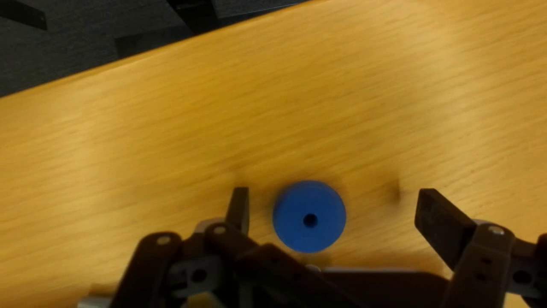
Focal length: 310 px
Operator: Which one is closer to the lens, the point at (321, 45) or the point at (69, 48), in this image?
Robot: the point at (321, 45)
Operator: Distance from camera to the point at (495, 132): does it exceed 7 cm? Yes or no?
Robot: yes
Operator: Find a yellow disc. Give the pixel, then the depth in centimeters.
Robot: I can't see the yellow disc here.
